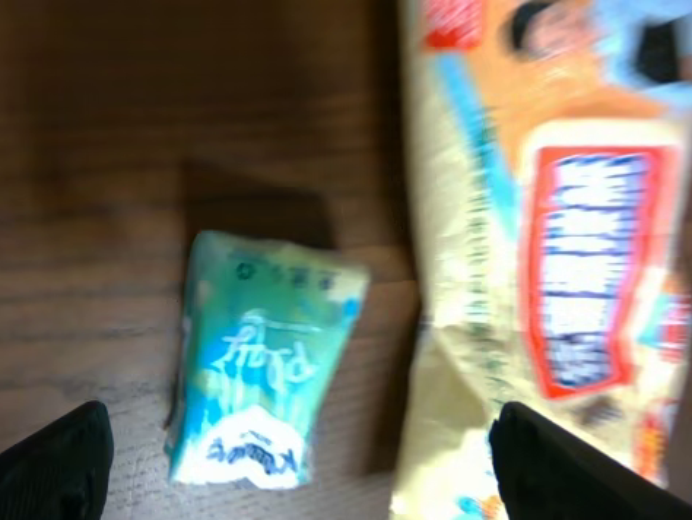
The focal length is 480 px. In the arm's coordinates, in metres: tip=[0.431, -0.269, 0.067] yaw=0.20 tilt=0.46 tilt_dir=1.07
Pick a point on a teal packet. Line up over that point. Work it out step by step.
Teal packet: pixel (273, 291)
Spot straight below the gripper: (255, 374)
Offset right in the picture ≈ 0.006 m
Offset up in the picture ≈ 0.022 m
Picture right, in the arm's axes = (cos(yaw), sin(yaw)) = (cos(0.20), sin(0.20)) = (0.980, 0.199)
Picture up, in the arm's axes = (-sin(yaw), cos(yaw)) = (-0.199, 0.980)
Move = offset right × picture right + offset up × picture up = 0.006 × (0.980, 0.199) + 0.022 × (-0.199, 0.980) = (0.002, 0.023) m
Goal = tip + move = (0.431, -0.269) + (0.002, 0.023) = (0.433, -0.246) m
Distance to move = √(0.002² + 0.023²) = 0.023 m
Lined up to begin with (within 0.02 m)? 0.023 ≥ 0.02, so no
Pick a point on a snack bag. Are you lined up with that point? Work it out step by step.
Snack bag: pixel (562, 88)
Spot straight below the gripper: (255, 374)
Offset right in the picture ≈ 0.086 m
Offset up in the picture ≈ 0.079 m
Picture right, in the arm's axes = (cos(yaw), sin(yaw)) = (cos(0.20), sin(0.20)) = (0.980, 0.199)
Picture up, in the arm's axes = (-sin(yaw), cos(yaw)) = (-0.199, 0.980)
Move = offset right × picture right + offset up × picture up = 0.086 × (0.980, 0.199) + 0.079 × (-0.199, 0.980) = (0.069, 0.095) m
Goal = tip + move = (0.431, -0.269) + (0.069, 0.095) = (0.500, -0.174) m
Distance to move = √(0.069² + 0.095²) = 0.117 m
Lined up (within 0.02 m)? 0.117 ≥ 0.02, so no
